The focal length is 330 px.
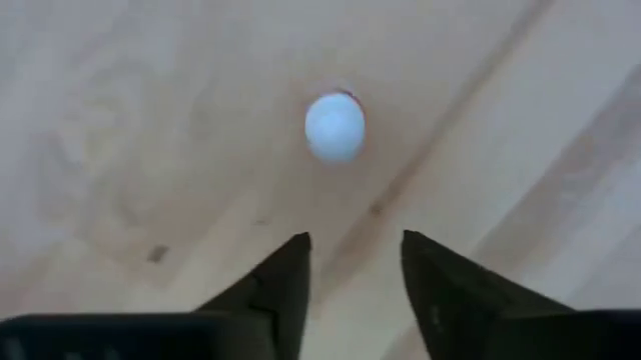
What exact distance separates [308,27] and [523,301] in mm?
113

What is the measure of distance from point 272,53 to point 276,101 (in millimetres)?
18

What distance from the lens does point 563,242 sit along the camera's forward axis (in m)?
0.140

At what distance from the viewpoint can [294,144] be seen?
0.131 metres

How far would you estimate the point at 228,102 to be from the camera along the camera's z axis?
5.04 inches

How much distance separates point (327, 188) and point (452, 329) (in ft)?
0.245

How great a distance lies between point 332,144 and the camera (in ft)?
0.409

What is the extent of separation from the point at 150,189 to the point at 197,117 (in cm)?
3.6

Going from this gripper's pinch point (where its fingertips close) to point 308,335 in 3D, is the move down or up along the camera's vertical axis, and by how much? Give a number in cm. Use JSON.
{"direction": "down", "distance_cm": 4.9}

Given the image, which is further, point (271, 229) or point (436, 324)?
point (271, 229)

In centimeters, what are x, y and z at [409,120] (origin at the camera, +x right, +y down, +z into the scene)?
(3.5, -2.5, 13.1)

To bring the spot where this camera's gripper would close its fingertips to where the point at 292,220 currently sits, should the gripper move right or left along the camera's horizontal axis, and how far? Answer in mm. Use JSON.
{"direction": "left", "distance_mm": 23}

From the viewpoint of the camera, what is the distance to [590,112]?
132 mm

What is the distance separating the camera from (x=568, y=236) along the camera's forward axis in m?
0.140

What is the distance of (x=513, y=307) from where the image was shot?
0.058 meters

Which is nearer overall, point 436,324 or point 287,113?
point 436,324

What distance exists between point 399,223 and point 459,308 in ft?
0.228

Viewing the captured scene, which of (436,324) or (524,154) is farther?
(524,154)

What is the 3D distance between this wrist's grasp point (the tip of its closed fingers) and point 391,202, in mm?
34

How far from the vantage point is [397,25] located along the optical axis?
0.125m

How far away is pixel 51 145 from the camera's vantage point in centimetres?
12.9

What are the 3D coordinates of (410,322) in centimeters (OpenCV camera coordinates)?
(3.9, 6.3, 14.5)

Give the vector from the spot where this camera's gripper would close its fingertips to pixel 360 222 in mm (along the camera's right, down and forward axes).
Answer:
(5, -3, 28)

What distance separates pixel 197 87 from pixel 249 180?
0.137ft

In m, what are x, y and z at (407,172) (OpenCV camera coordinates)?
(0.035, -0.005, 0.134)
